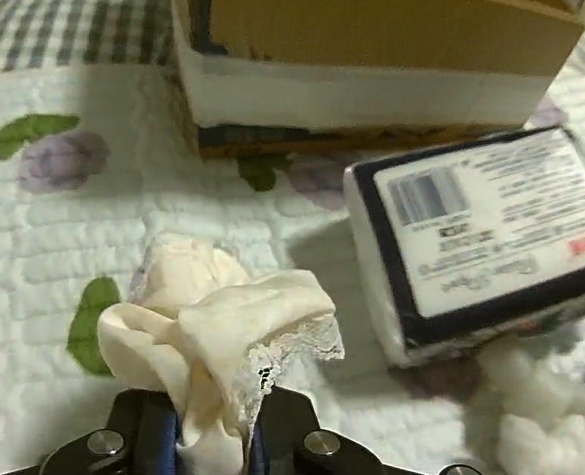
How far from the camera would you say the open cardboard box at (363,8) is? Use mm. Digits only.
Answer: 173
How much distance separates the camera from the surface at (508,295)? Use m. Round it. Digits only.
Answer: 0.16
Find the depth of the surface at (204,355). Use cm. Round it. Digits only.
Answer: 8
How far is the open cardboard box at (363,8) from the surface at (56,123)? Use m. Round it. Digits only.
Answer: 0.17
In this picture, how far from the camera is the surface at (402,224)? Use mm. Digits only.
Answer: 177
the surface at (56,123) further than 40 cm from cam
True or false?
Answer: False.
